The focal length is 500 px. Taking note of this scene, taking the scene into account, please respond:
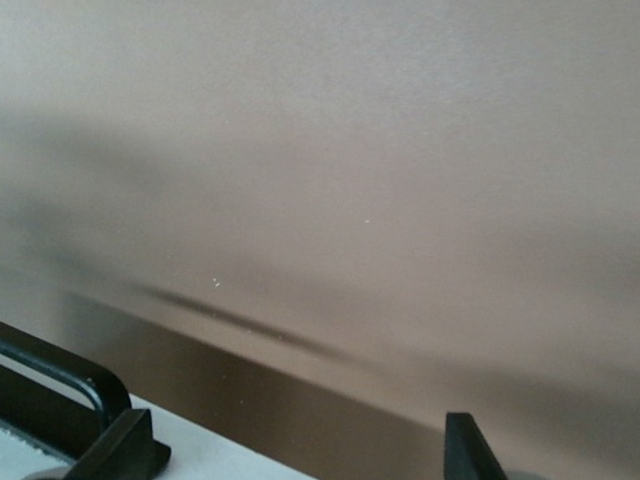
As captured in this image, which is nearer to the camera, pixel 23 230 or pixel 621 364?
pixel 621 364

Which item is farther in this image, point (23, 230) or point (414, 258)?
point (23, 230)

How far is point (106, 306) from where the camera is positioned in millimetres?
408

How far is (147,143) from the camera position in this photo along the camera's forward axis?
0.360 m

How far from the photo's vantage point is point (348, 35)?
0.281 meters

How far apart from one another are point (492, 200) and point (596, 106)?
0.066 m

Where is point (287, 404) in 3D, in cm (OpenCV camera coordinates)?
(-2.2, 11.3, 34.2)

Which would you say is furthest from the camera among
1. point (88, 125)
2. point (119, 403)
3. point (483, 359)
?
point (88, 125)

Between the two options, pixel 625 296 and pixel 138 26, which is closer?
pixel 625 296

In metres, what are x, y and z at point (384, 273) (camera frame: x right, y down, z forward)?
(0.038, 0.020, 0.295)

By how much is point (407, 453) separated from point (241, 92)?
0.250m

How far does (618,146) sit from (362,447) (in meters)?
0.231

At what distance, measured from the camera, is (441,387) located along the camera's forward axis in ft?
0.953

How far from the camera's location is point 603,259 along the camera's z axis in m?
0.241

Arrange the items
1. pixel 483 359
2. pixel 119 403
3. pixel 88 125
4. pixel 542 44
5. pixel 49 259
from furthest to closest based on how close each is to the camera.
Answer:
pixel 49 259
pixel 88 125
pixel 483 359
pixel 542 44
pixel 119 403

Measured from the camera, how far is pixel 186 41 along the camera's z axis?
1.084 feet

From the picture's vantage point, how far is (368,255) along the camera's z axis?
297 mm

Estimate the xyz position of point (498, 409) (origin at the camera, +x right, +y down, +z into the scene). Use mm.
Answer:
(101, 96, 277)

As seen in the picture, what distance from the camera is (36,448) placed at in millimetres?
223

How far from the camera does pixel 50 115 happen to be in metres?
0.399

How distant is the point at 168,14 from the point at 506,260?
26.7 cm

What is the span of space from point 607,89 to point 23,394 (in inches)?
12.29

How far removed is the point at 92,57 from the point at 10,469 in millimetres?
280
